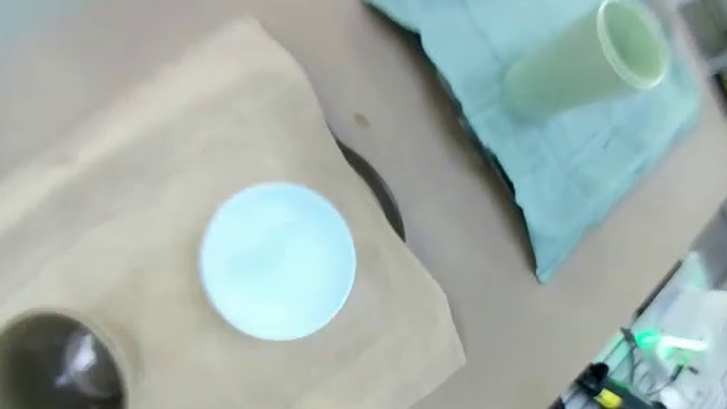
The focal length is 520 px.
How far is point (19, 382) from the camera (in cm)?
23.1
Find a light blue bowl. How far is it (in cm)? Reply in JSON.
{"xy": [278, 250], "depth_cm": 36.6}
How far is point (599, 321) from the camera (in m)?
0.587
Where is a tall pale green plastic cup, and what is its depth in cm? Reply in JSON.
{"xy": [582, 64], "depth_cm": 41.0}
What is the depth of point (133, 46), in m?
0.361
